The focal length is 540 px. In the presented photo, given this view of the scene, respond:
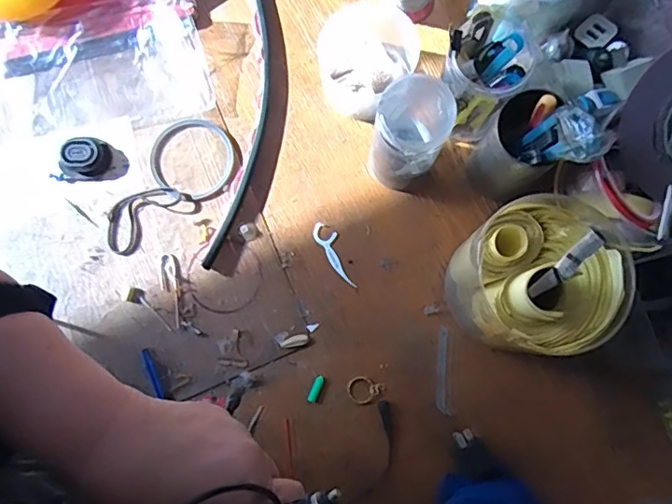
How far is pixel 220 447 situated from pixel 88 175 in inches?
14.63

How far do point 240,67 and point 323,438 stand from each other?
0.39 m

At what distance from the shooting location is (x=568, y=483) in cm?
49.9

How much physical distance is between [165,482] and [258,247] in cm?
30.7

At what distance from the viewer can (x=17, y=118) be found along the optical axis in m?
0.56

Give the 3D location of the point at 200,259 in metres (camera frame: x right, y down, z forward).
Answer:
(-0.135, 0.008, 0.536)

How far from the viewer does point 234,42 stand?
58.5 centimetres

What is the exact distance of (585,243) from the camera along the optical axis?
333 millimetres

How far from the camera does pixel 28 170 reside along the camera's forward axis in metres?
0.55

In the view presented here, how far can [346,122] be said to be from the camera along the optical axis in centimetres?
56.6

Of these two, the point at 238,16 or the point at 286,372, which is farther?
the point at 238,16

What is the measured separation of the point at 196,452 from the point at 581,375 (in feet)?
1.25

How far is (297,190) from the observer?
1.820ft

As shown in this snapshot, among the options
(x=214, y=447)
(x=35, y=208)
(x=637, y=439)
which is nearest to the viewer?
(x=214, y=447)

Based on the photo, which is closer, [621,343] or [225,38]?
[621,343]

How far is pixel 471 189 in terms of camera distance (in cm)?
55.4

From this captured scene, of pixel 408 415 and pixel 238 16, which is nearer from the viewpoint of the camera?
pixel 408 415

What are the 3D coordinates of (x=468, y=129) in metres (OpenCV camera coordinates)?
(0.133, -0.123, 0.544)

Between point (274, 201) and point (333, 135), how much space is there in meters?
0.09

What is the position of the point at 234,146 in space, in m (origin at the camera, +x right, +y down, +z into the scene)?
(-0.106, -0.111, 0.565)

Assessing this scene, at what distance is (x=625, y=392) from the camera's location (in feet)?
1.65

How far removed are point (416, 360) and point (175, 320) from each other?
0.24 metres

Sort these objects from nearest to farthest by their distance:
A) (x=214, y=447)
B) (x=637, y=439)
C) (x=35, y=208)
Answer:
1. (x=214, y=447)
2. (x=637, y=439)
3. (x=35, y=208)
